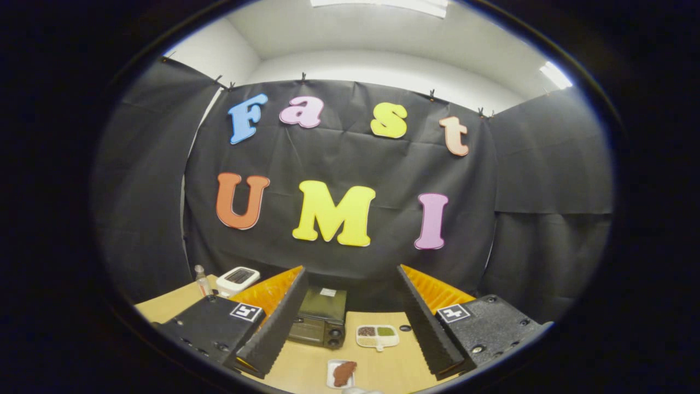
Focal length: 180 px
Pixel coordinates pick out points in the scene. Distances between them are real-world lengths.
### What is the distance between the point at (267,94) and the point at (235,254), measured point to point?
42.6 inches.

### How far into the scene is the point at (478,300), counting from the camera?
2.5 inches.

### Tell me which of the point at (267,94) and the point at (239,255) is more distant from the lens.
The point at (267,94).

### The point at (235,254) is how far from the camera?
26.8 inches.

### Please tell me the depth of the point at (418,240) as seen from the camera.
29.3 inches.

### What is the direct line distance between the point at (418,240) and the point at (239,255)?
34.0 inches.

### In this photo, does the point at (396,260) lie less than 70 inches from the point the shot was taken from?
Yes.

